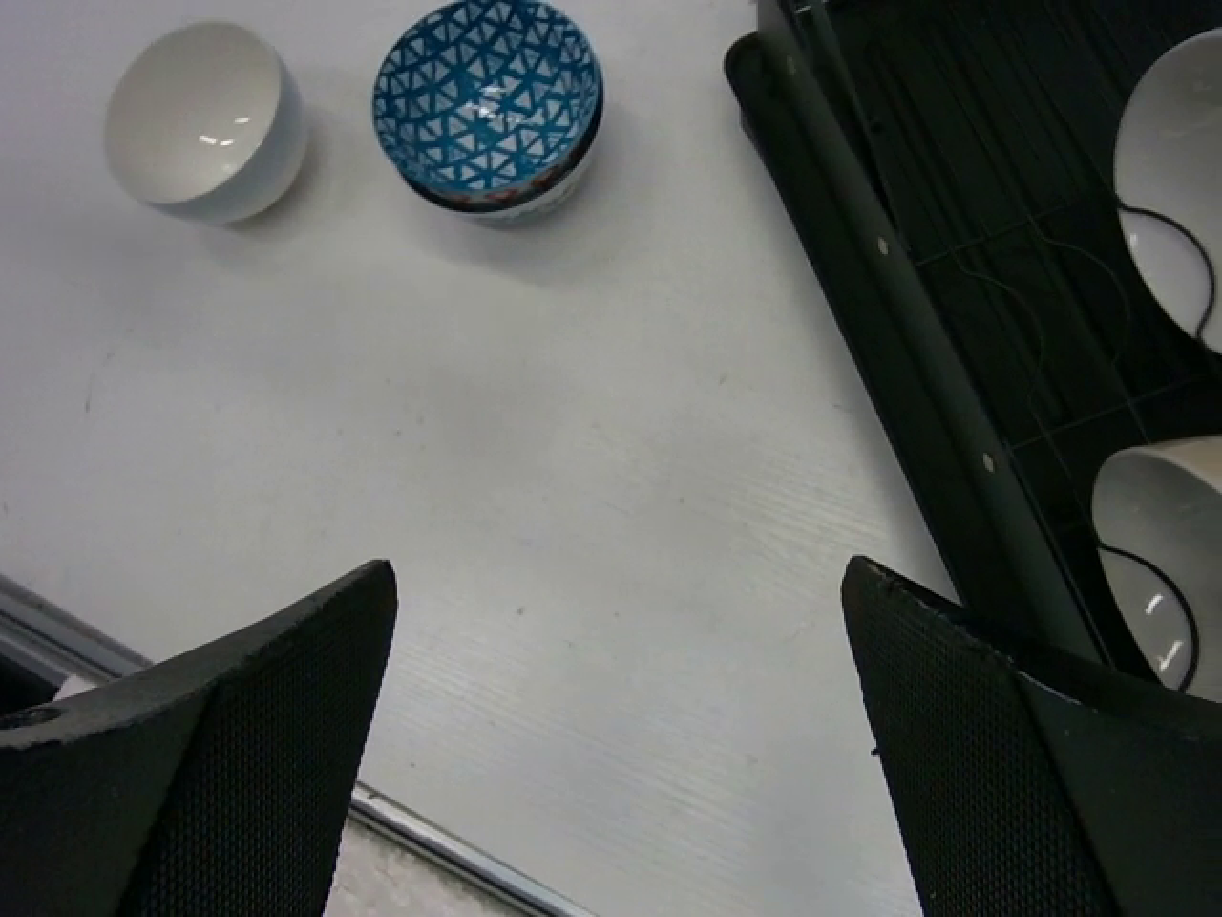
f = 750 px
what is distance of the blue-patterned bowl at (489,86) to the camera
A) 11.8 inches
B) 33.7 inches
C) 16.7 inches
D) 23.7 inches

C) 16.7 inches

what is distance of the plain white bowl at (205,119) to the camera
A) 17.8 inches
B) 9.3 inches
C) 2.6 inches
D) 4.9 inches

A) 17.8 inches

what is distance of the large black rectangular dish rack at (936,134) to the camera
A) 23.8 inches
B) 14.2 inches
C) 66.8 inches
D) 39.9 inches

B) 14.2 inches

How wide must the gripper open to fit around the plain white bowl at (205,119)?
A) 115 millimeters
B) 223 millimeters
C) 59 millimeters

A) 115 millimeters

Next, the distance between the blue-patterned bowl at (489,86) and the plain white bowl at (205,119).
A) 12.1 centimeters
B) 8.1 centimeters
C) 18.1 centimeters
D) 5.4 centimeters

C) 18.1 centimeters

